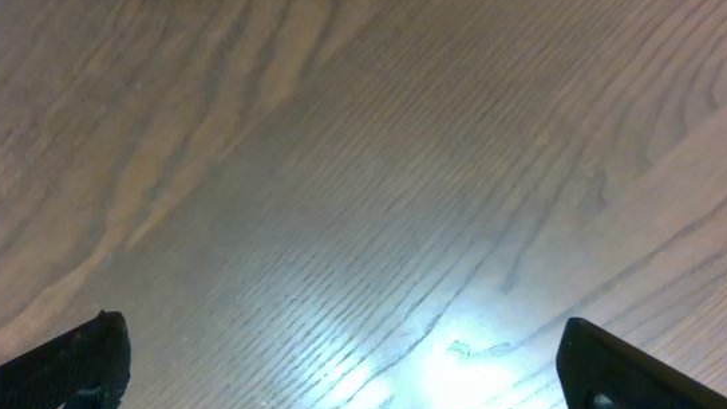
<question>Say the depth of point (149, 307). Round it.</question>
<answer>26 centimetres.</answer>
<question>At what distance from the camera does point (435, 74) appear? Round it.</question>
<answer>25 centimetres.</answer>
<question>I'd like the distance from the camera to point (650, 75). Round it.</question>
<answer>26 centimetres.</answer>
